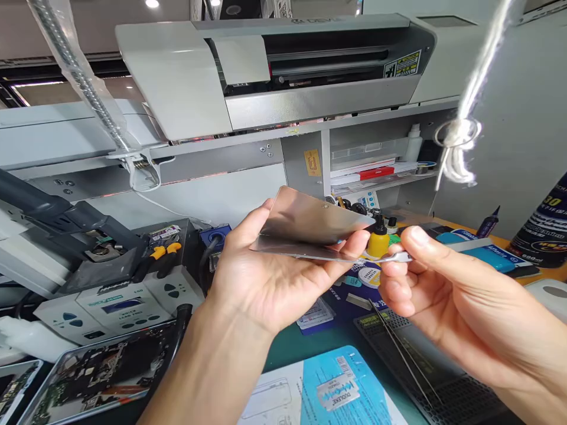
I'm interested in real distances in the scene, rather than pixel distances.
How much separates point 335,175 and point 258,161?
0.21 meters

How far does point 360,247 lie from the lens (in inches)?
5.80

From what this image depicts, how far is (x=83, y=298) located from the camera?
0.781ft

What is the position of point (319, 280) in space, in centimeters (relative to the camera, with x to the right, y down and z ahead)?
(2.8, 7.2, 15.3)

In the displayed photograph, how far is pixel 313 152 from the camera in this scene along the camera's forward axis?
14.06 inches

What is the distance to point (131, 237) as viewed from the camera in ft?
1.01

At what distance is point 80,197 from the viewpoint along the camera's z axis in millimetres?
371

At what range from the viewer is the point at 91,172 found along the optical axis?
0.36 m

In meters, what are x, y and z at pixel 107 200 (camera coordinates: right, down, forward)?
(-0.440, -0.040, 0.436)

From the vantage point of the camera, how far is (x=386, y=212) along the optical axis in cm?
58.6

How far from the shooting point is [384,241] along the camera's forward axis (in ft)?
1.30

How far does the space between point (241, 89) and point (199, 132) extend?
0.360 feet

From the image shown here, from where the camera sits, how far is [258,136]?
27.7cm

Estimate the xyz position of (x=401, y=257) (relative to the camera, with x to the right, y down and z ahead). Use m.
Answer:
(0.078, 0.040, 0.134)
